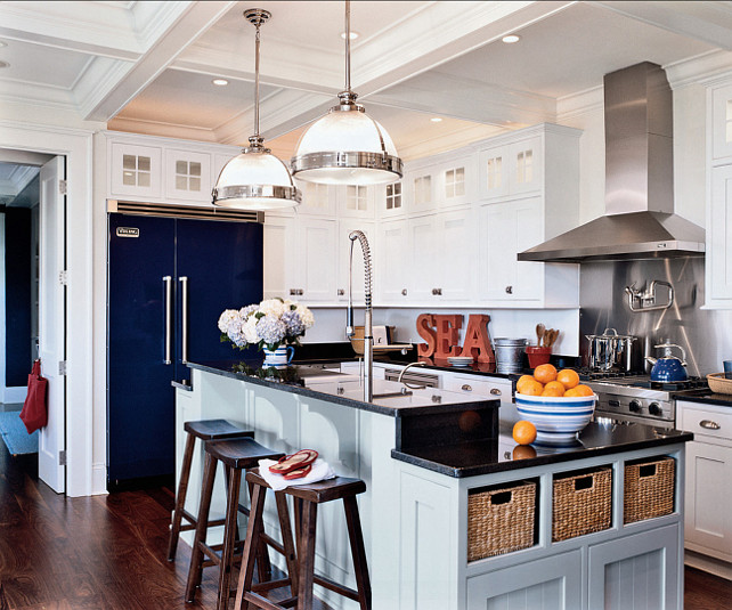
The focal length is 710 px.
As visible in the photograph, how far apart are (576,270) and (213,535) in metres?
2.94

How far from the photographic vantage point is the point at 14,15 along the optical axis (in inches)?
124

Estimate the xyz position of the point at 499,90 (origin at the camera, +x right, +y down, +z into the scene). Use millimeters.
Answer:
(886, -1418, 4711)

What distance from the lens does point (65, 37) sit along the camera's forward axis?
10.8 feet

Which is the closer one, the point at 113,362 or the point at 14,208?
the point at 113,362

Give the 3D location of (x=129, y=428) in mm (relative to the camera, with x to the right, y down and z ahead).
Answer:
(-1705, 888, 5133)

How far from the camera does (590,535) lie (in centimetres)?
242

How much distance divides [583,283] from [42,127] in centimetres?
386

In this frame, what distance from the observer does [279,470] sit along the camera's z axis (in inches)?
105

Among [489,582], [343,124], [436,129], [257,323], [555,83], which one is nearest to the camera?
[489,582]

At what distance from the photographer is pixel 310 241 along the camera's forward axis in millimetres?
6055

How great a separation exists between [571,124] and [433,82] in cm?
120

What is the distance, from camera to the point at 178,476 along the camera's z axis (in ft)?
14.5

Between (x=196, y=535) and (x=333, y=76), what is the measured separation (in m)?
2.57

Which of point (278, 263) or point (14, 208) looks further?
point (14, 208)

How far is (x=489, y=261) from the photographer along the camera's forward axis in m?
5.20

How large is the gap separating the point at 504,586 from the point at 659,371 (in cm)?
219

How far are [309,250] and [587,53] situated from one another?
2.79 meters

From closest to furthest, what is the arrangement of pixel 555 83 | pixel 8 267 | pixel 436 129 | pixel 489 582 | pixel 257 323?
pixel 489 582 → pixel 257 323 → pixel 555 83 → pixel 436 129 → pixel 8 267

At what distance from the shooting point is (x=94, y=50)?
3.45 m

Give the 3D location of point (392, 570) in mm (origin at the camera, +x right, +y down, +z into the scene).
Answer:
(93, 925, 2480)

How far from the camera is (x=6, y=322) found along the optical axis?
9430 millimetres

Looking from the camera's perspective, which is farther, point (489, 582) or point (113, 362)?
point (113, 362)
